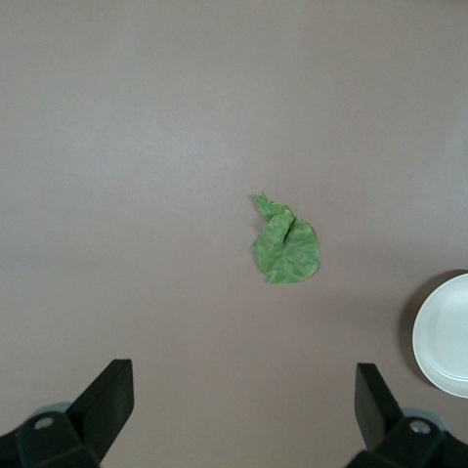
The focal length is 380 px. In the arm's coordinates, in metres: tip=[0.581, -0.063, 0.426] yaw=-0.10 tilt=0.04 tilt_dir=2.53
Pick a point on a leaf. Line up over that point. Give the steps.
Leaf: pixel (286, 248)
Spot straight below the gripper: (272, 260)
Error right in the picture ≈ 0.021 m
Error up in the picture ≈ 0.018 m
Picture right, in the arm's axes = (cos(yaw), sin(yaw)) = (cos(-0.10), sin(-0.10)) = (0.995, -0.100)
Picture up, in the arm's axes = (-sin(yaw), cos(yaw)) = (0.100, 0.995)
Move = error right * picture right + error up * picture up = 0.021 * (0.995, -0.100) + 0.018 * (0.100, 0.995) = (0.023, 0.016) m
Target = tip + move = (0.581, -0.063) + (0.023, 0.016) = (0.604, -0.047) m
Length of the move = sqrt(0.023^2 + 0.016^2) = 0.028 m
Lined up before the move (within 0.02 m)? 0.028 >= 0.02, so no
